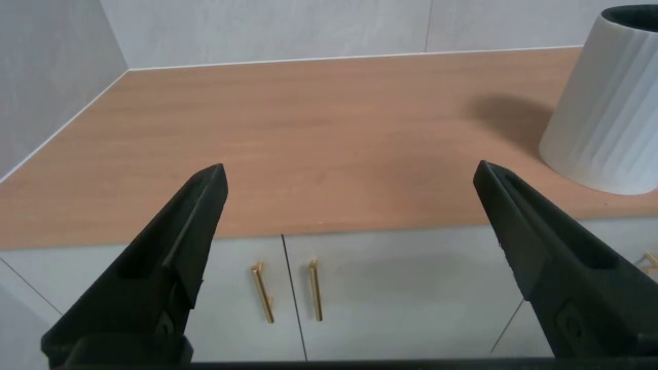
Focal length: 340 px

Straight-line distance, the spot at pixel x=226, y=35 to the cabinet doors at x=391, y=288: 71.9 cm.
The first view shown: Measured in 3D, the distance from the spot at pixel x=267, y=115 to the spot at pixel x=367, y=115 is 19.0 cm.
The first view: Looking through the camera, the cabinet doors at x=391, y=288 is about 54.0 cm away.
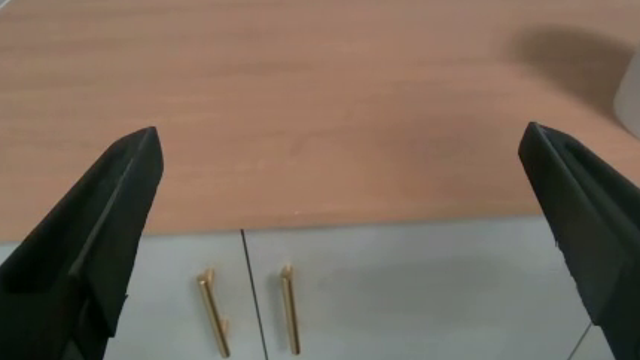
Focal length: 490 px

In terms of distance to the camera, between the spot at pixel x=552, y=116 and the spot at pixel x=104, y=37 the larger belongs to the spot at pixel x=104, y=37.
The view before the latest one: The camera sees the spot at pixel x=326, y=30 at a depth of 84.0 cm.
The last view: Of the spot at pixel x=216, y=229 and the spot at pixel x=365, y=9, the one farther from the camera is the spot at pixel x=365, y=9.
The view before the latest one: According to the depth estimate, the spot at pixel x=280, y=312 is 58.4 cm from the camera.
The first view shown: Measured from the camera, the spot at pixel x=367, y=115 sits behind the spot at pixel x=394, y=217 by 21.4 cm.
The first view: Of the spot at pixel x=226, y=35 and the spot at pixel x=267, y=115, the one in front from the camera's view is the spot at pixel x=267, y=115.
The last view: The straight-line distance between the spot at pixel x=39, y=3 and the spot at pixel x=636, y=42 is 92.9 cm.
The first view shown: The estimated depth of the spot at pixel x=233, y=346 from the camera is 67.8 cm.
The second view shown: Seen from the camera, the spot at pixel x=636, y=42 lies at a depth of 64.0 cm.
